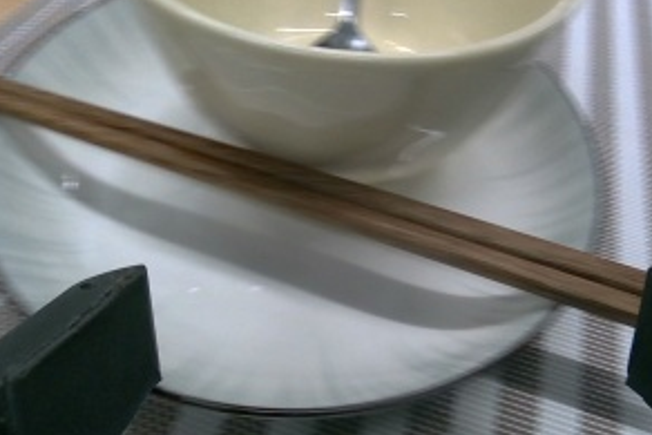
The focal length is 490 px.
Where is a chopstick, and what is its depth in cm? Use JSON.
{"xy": [528, 262], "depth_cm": 11.5}
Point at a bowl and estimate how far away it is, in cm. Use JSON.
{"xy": [347, 112], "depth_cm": 10.7}
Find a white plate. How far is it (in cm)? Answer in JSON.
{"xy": [318, 324], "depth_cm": 13.4}
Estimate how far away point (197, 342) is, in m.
0.124
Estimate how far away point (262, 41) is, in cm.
9.3
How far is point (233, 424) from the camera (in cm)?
12.4
